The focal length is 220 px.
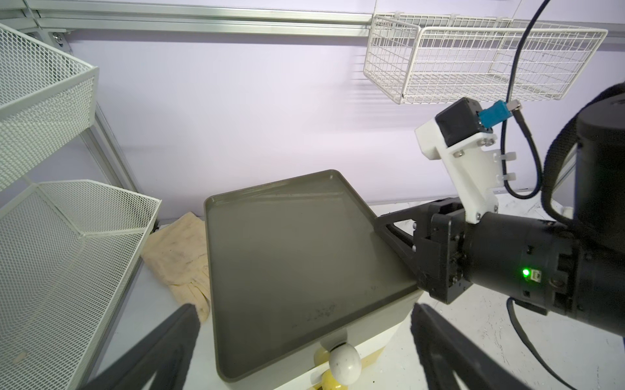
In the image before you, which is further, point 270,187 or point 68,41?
point 68,41

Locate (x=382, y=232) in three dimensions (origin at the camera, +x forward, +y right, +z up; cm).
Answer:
(25.1, 8.6, -4.3)

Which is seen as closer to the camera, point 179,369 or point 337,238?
point 179,369

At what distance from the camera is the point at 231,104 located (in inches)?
16.91

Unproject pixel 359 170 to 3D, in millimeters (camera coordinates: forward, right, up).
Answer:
(575, 137, 51)

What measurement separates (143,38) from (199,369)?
1.614 ft

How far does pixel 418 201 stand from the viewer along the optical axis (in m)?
0.641

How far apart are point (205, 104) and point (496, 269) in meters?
0.475

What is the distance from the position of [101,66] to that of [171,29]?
152 mm

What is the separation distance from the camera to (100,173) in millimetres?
434

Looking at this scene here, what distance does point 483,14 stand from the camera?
39.2 cm

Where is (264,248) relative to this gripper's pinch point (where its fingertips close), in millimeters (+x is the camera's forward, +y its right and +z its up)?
(148, -48, -9)

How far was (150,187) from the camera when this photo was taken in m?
0.517

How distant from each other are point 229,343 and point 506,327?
48.5 centimetres

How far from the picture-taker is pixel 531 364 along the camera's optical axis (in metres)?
0.352

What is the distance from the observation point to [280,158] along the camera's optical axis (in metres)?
0.518

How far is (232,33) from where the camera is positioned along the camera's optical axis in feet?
1.180

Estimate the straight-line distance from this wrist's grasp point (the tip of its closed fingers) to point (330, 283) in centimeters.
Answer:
12.8

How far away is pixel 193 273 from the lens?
1.430 feet

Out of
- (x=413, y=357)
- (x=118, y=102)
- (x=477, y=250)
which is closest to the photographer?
(x=477, y=250)

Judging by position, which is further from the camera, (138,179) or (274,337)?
(138,179)

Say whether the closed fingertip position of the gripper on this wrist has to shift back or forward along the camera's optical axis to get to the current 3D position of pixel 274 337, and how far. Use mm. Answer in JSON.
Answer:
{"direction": "forward", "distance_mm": 87}

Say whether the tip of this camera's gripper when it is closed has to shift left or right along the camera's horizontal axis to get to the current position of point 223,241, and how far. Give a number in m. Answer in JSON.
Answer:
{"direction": "left", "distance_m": 0.095}

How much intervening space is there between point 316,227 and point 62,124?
0.265 m

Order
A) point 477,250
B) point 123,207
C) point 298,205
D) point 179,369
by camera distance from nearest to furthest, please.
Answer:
point 179,369
point 477,250
point 298,205
point 123,207

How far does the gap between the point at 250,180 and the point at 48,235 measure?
334 millimetres

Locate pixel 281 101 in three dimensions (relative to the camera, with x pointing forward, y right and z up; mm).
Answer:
(439, -52, 169)
